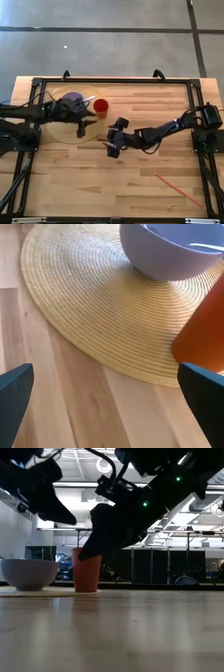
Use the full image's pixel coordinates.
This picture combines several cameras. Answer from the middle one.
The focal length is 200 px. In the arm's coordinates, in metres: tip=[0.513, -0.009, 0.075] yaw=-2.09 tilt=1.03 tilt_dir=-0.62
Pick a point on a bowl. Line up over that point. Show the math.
Bowl: pixel (173, 246)
Where the gripper would land: (87, 414)
Offset right in the image ≈ 0.079 m
Offset up in the image ≈ 0.154 m
Image right, in the arm's axes = (cos(yaw), sin(yaw)) = (cos(-2.09), sin(-2.09)) = (-0.496, -0.868)
Image up, in the arm's axes = (-sin(yaw), cos(yaw)) = (0.868, -0.496)
Move = offset right × image right + offset up × image up = 0.079 × (-0.496, -0.868) + 0.154 × (0.868, -0.496) = (0.094, -0.145) m
Target = tip + move = (0.513, -0.009) + (0.094, -0.145) = (0.607, -0.154) m
Length of the move = √(0.094² + (-0.145)²) = 0.173 m
Lined up to begin with (within 0.02 m)? 0.173 ≥ 0.02, so no
